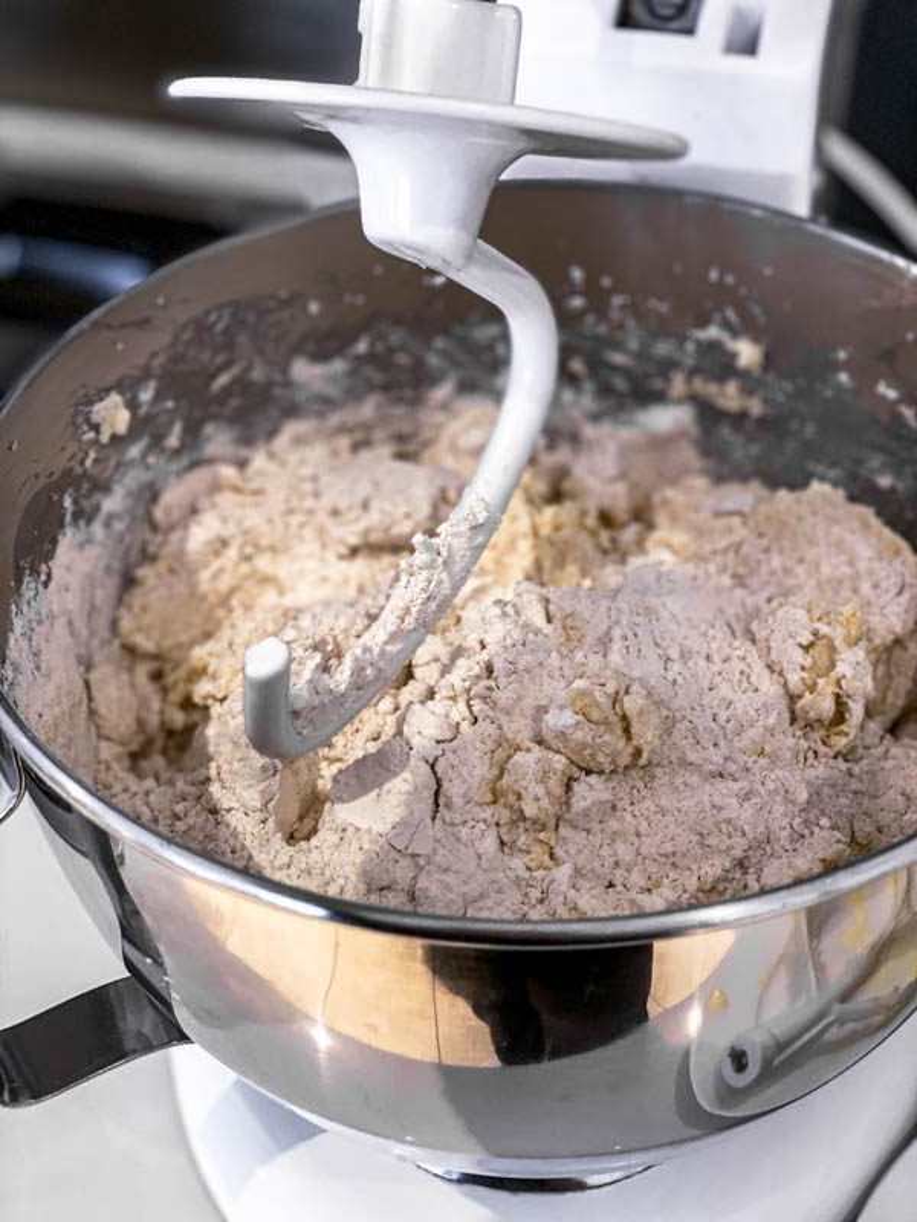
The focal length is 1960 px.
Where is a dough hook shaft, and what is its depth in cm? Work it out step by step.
Pixel: (433, 556)
Edge pixels: (295, 753), (552, 313)
Size in pixels = √((552 - 295)² + (753 - 313)²) = 510 px
Physical size ≈ 10.5 cm
Depth = focal length · physical size / size in pixels = 1960 · 10.5 / 510 = 40.4 cm
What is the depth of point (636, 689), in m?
0.395
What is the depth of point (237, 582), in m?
0.479
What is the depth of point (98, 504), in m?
0.459
